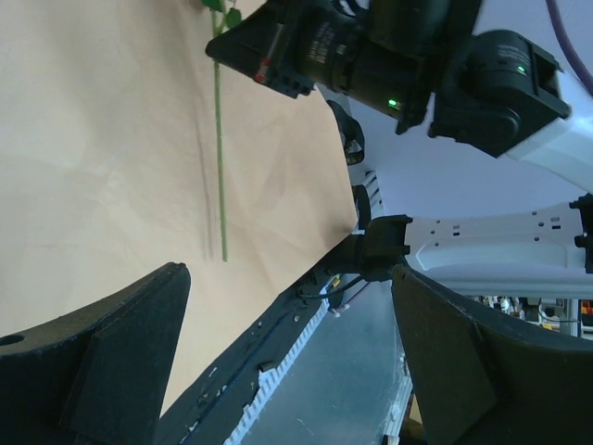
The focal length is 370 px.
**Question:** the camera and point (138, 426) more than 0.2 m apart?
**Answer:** No

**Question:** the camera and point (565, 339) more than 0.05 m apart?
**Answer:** Yes

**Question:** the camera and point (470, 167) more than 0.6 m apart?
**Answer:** Yes

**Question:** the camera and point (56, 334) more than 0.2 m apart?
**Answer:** No

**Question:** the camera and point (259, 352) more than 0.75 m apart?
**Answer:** No

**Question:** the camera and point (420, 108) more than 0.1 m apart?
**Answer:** Yes

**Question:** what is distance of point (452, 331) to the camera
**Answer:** Around 0.092 m

